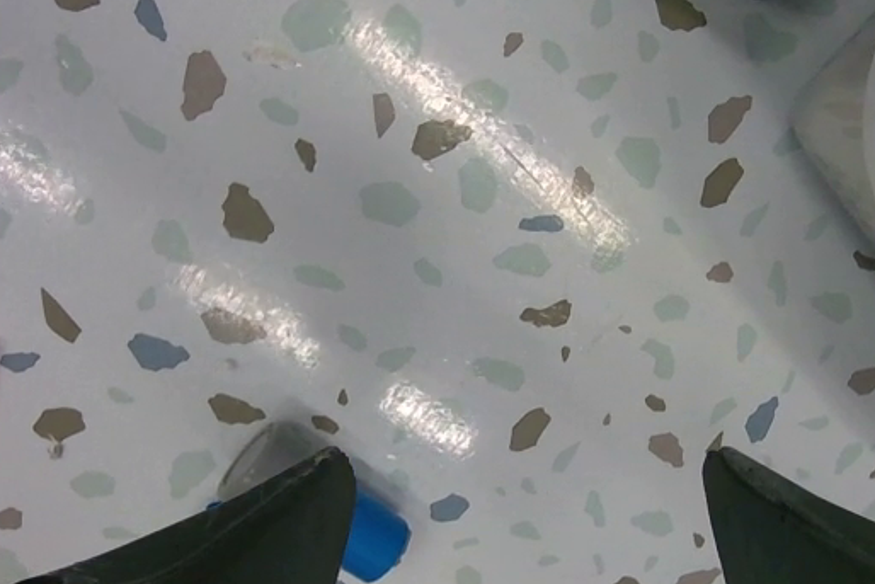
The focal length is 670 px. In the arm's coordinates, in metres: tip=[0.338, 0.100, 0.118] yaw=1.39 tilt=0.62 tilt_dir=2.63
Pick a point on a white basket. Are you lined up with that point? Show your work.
White basket: pixel (838, 130)
Going straight down, the gripper lands at: (463, 343)
Gap right in the image ≈ 0.112 m
Gap up in the image ≈ 0.074 m
Image right, in the arm's axes = (cos(yaw), sin(yaw)) = (cos(1.39), sin(1.39)) = (0.180, 0.984)
Image up, in the arm's axes = (-sin(yaw), cos(yaw)) = (-0.984, 0.180)
Move = gap right * image right + gap up * image up = 0.112 * (0.180, 0.984) + 0.074 * (-0.984, 0.180) = (-0.053, 0.124) m
Goal = tip + move = (0.338, 0.100) + (-0.053, 0.124) = (0.285, 0.224) m
Distance to move = sqrt((-0.053)^2 + 0.124^2) = 0.135 m
Lined up (within 0.02 m)? 0.135 >= 0.02, so no
